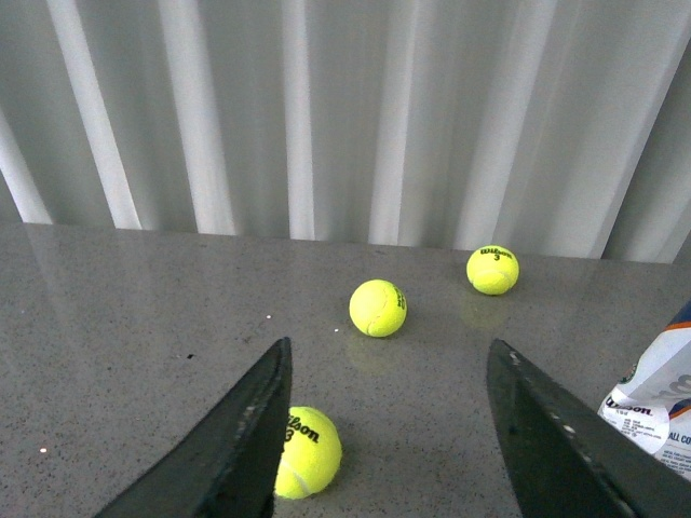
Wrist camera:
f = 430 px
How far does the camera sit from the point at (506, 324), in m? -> ~0.552 m
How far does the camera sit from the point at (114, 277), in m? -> ~0.589 m
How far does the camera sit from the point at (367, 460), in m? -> ~0.373 m
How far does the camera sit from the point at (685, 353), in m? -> ~0.277 m
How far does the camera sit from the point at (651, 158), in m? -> ~0.632 m
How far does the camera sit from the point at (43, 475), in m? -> ~0.346 m
